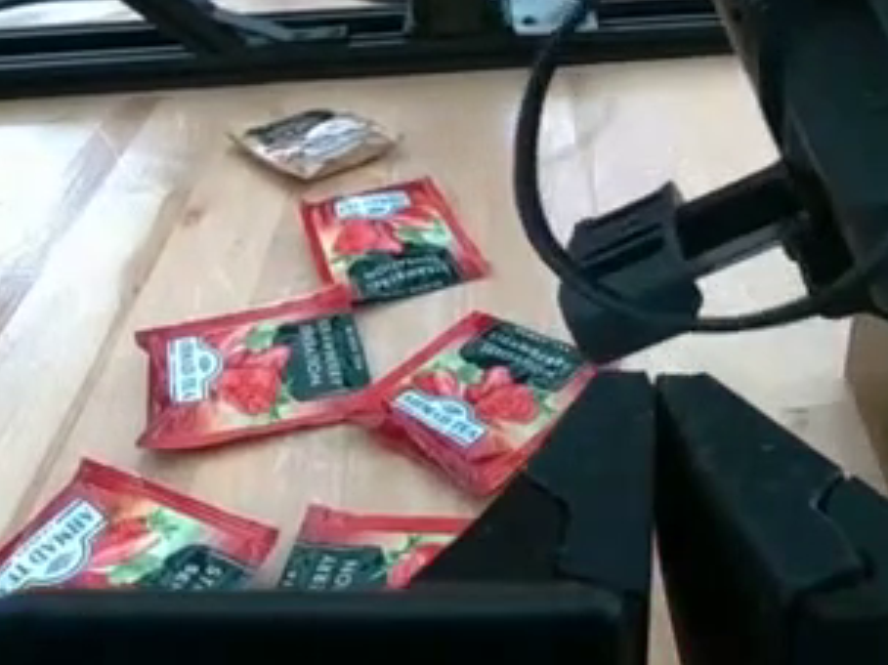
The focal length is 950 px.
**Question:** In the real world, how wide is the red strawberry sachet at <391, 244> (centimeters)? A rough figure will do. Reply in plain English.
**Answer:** Edge to edge, the red strawberry sachet at <391, 244> spans 6 cm.

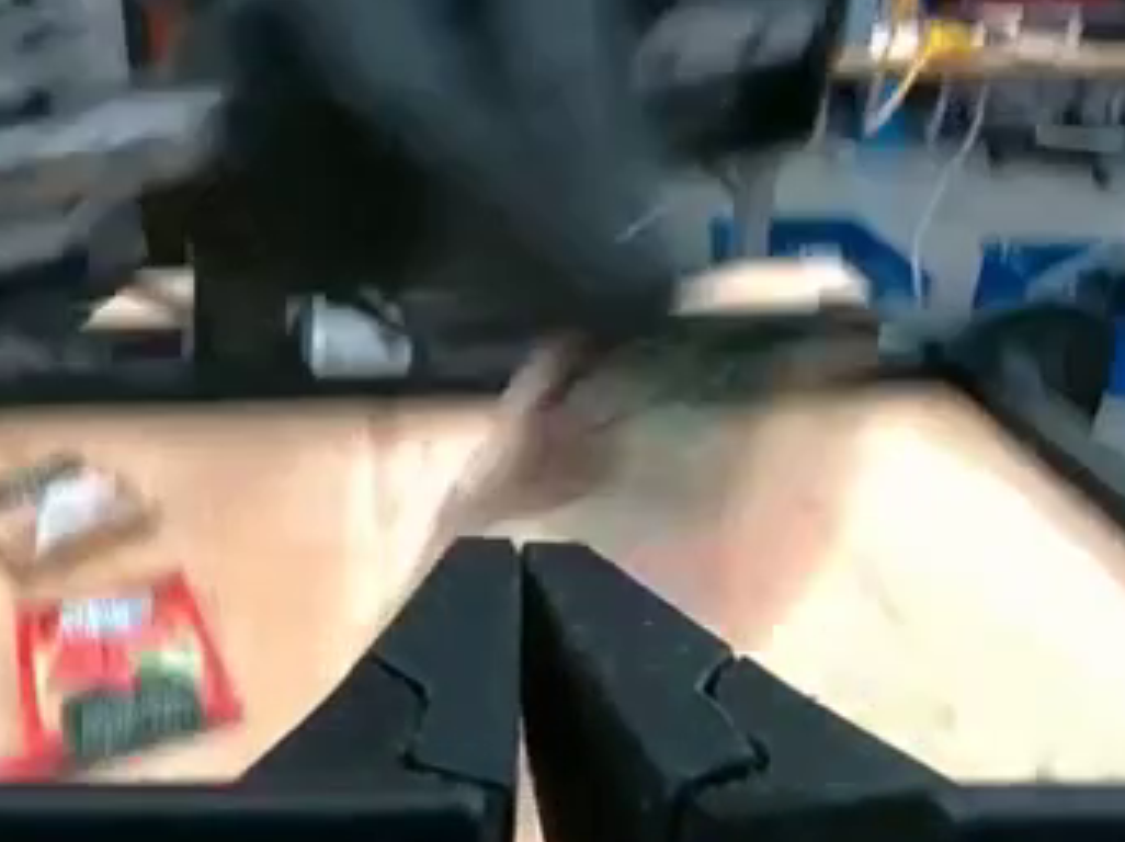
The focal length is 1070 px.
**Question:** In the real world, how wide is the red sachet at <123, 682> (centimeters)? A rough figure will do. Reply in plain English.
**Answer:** Edge to edge, the red sachet at <123, 682> spans 6 cm.

